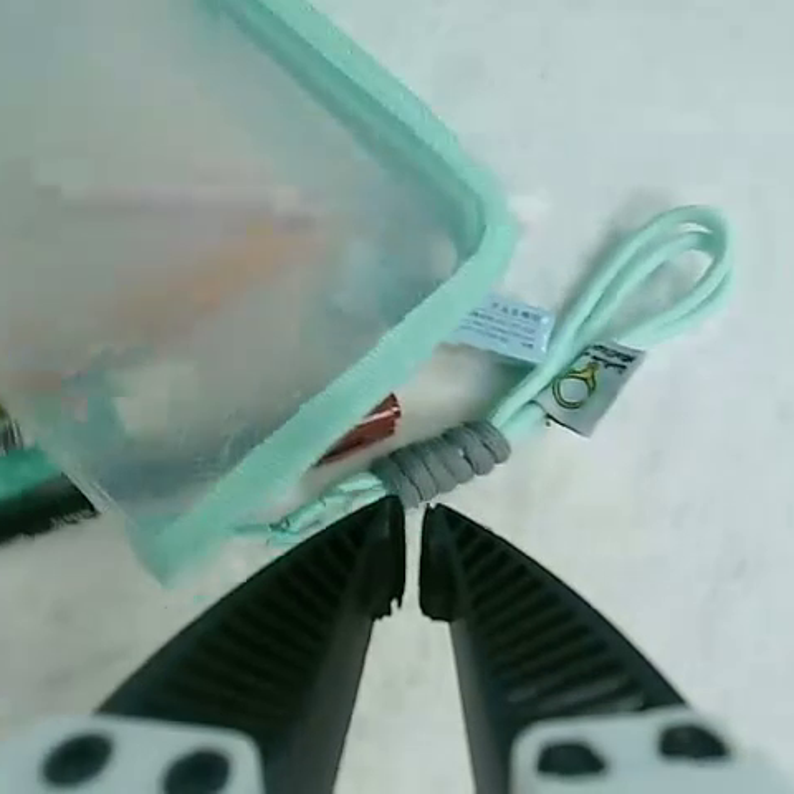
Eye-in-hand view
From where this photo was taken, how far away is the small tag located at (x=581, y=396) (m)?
Approx. 0.222 metres

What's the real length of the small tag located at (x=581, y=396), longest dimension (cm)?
Approx. 2.9 centimetres

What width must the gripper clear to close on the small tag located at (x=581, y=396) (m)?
Approx. 0.016 metres

